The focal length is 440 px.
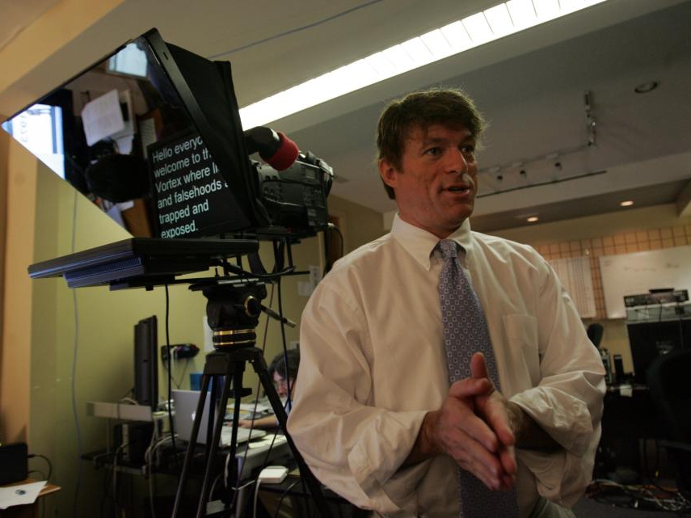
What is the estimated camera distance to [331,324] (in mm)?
998

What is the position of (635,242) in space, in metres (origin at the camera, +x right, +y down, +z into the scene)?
(4.13, -0.24, 6.18)

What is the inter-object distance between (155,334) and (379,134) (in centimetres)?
155

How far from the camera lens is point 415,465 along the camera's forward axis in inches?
34.4

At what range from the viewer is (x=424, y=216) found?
111cm

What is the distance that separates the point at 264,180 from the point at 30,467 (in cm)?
229

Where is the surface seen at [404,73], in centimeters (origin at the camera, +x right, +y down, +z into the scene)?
(33, -104, 246)

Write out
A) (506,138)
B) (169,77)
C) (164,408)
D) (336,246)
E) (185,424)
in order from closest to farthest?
(169,77)
(185,424)
(164,408)
(506,138)
(336,246)

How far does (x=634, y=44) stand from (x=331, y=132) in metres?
2.12

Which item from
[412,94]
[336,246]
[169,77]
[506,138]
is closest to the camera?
[169,77]

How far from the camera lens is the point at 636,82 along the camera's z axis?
3.09 metres

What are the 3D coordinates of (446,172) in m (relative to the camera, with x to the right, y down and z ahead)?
(0.25, -0.21, 1.07)

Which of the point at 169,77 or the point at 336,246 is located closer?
the point at 169,77

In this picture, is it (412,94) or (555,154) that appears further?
(555,154)

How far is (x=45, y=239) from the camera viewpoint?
8.20 ft

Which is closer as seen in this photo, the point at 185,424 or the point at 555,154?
the point at 185,424

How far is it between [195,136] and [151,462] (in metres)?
1.62

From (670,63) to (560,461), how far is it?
3.13m

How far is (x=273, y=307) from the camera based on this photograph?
168 inches

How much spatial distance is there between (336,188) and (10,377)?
3.48 m

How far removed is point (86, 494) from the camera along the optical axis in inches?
98.2

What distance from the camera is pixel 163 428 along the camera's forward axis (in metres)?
2.45

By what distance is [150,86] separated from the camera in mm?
1292
